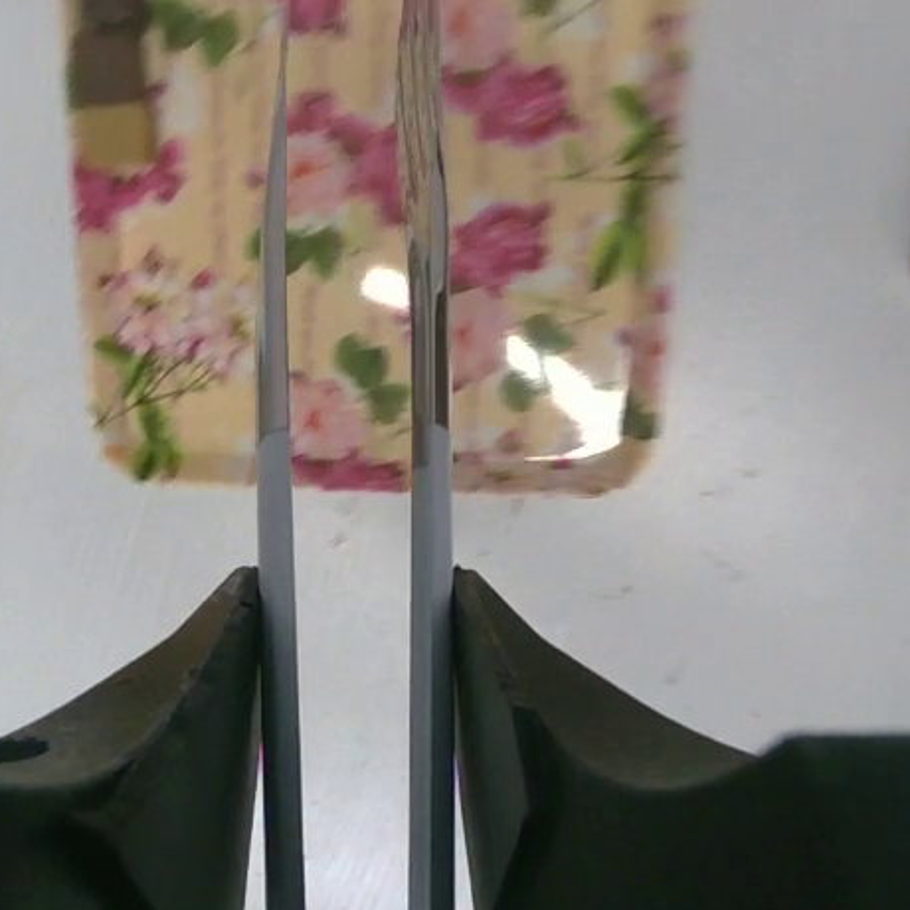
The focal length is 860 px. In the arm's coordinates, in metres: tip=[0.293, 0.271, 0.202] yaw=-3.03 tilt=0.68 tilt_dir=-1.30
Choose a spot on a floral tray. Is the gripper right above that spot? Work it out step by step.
Floral tray: pixel (566, 68)
Where the gripper would land: (426, 427)
Gap right in the image ≈ 0.047 m
Gap up in the image ≈ 0.127 m
Image right, in the arm's axes = (cos(yaw), sin(yaw)) = (cos(-3.03), sin(-3.03)) = (-0.994, -0.111)
Image up, in the arm's axes = (-sin(yaw), cos(yaw)) = (0.111, -0.994)
Move = gap right × image right + gap up × image up = 0.047 × (-0.994, -0.111) + 0.127 × (0.111, -0.994) = (-0.033, -0.131) m
New position = tip + move = (0.293, 0.271) + (-0.033, -0.131) = (0.260, 0.140) m
Length of the move = √((-0.033)² + (-0.131)²) = 0.135 m
Lined up (within 0.02 m)? 0.135 ≥ 0.02, so no
